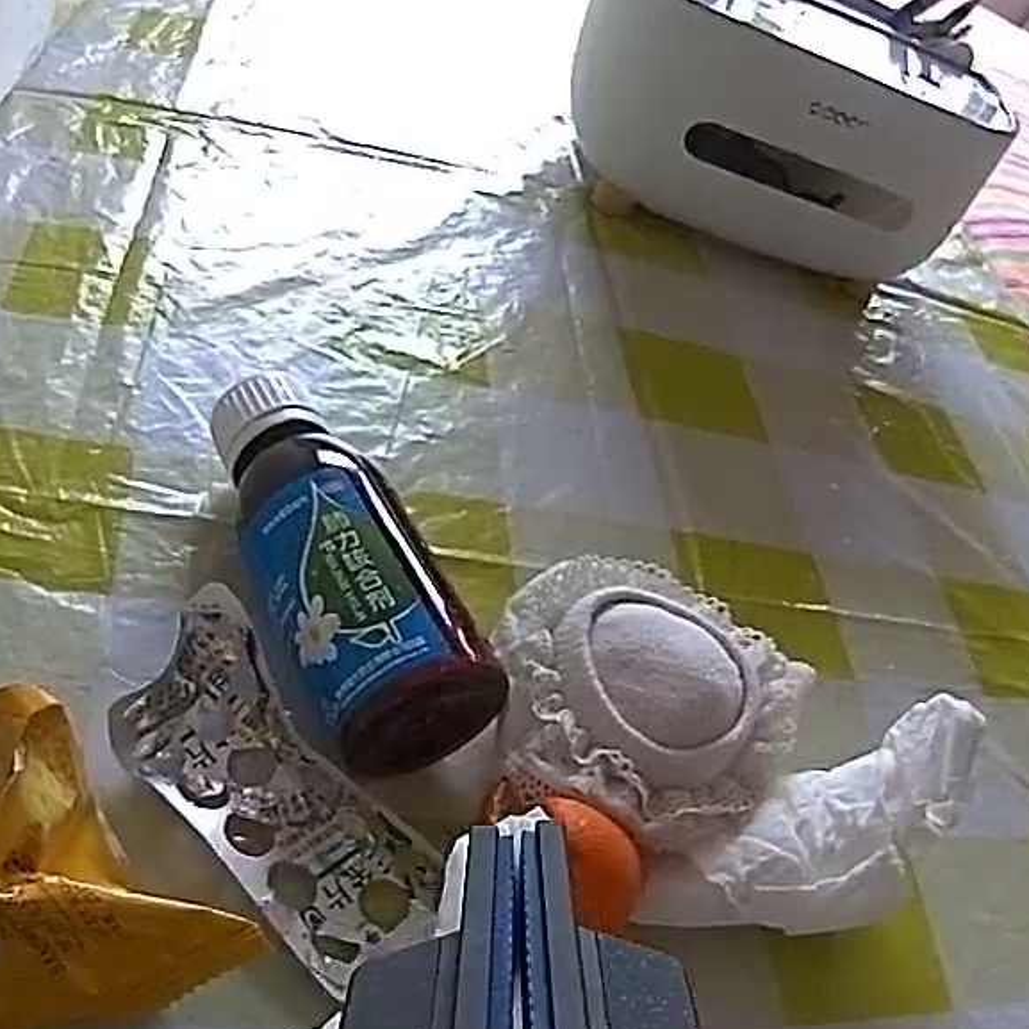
Q: Would you say the yellow wrapper or the dark bottle is farther from the camera?
A: the yellow wrapper
B: the dark bottle
A: B: the dark bottle
Q: How much is the width of the dark bottle?
A: 4.3 cm
B: 14.5 cm
C: 7.9 cm
D: 2.3 cm
A: A: 4.3 cm
Q: Please determine how far apart the yellow wrapper at 47,928 and the dark bottle at 403,678 are.
A: 2.0 cm
B: 4.4 cm
C: 9.3 cm
D: 19.9 cm
A: C: 9.3 cm
